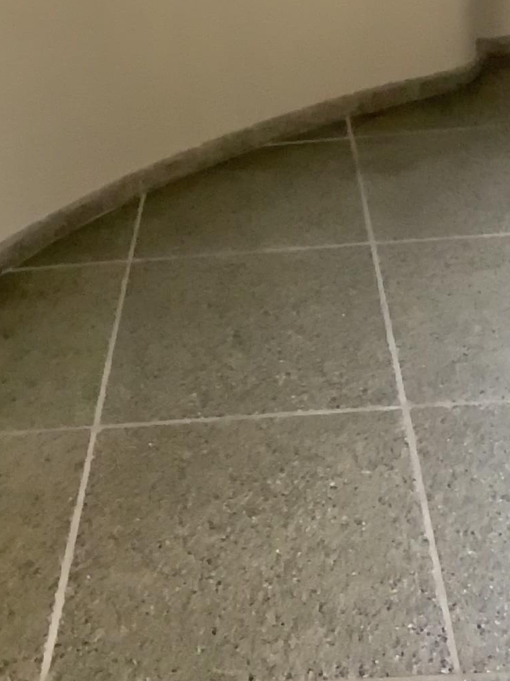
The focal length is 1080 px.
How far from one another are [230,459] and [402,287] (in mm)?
755

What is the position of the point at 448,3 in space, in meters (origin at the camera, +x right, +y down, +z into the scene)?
(0.67, -1.17, 3.67)

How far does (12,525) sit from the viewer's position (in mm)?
2147

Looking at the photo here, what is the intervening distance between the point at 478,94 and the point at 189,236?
1.34 meters

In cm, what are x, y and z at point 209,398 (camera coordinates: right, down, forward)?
(-10, 13, 244)

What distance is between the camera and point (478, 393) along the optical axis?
2.37 meters

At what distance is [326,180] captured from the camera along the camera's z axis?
3.31 m

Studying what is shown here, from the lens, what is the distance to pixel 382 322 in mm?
2630

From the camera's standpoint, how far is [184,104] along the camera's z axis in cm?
337

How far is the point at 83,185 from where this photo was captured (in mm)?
3200

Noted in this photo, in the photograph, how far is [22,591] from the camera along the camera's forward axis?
6.55ft

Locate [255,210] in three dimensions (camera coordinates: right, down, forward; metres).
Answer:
(0.00, -0.38, 3.18)

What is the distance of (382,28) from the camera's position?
363cm

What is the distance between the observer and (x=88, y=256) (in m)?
3.04
